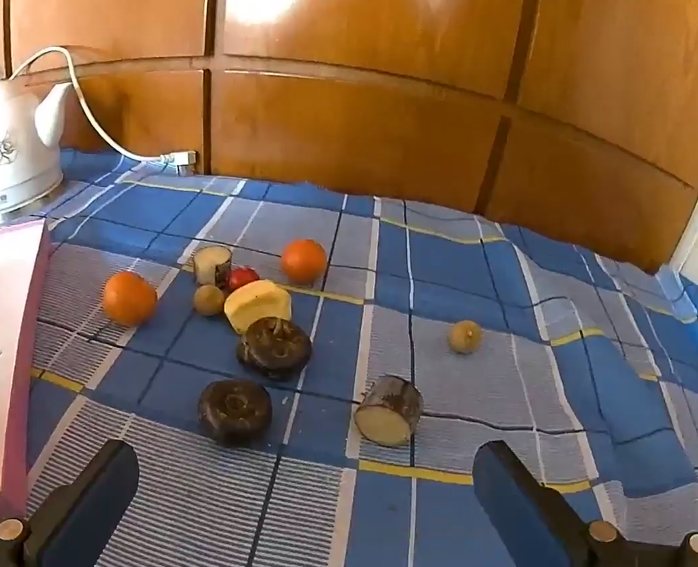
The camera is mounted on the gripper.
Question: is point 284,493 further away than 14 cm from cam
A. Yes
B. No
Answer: A

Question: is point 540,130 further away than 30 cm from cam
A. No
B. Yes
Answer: B

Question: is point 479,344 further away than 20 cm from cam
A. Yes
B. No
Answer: A

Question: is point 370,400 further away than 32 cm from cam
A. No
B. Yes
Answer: A

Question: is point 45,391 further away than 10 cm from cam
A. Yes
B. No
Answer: A

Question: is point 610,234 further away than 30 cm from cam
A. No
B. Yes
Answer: B

